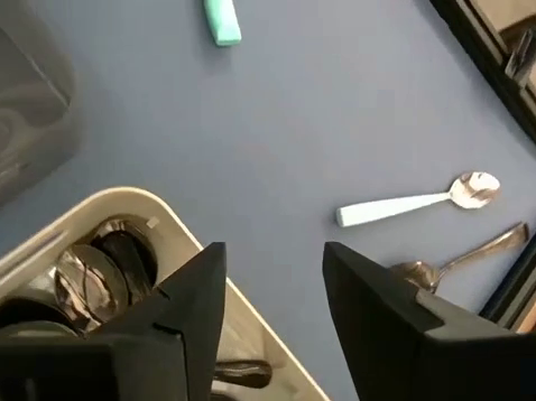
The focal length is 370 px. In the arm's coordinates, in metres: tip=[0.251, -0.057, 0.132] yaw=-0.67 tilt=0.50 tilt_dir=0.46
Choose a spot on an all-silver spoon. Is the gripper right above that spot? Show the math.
All-silver spoon: pixel (464, 257)
Spot straight below the gripper: (218, 247)
Error right in the image: about 0.208 m
Error up in the image: about -0.010 m
Image right, in the arm's axes = (cos(yaw), sin(yaw)) = (cos(-0.67), sin(-0.67)) = (0.784, -0.621)
Image up, in the arm's axes = (-sin(yaw), cos(yaw)) = (0.621, 0.784)
Move = error right * image right + error up * image up = 0.208 * (0.784, -0.621) + (-0.010) * (0.621, 0.784) = (0.157, -0.137) m
Goal = tip + move = (0.251, -0.057) + (0.157, -0.137) = (0.408, -0.194) m
Length of the move = sqrt(0.157^2 + (-0.137)^2) = 0.208 m
Lined up (within 0.02 m)? 0.208 >= 0.02, so no
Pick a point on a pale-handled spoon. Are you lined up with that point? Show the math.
Pale-handled spoon: pixel (414, 204)
Spot straight below the gripper: (218, 247)
Error right in the image: about 0.156 m
Error up in the image: about 0.033 m
Image right, in the arm's axes = (cos(yaw), sin(yaw)) = (cos(-0.67), sin(-0.67)) = (0.784, -0.621)
Image up, in the arm's axes = (-sin(yaw), cos(yaw)) = (0.621, 0.784)
Move = error right * image right + error up * image up = 0.156 * (0.784, -0.621) + 0.033 * (0.621, 0.784) = (0.143, -0.071) m
Goal = tip + move = (0.251, -0.057) + (0.143, -0.071) = (0.394, -0.128) m
Length of the move = sqrt(0.143^2 + (-0.071)^2) = 0.160 m
Lined up (within 0.02 m)? 0.160 >= 0.02, so no
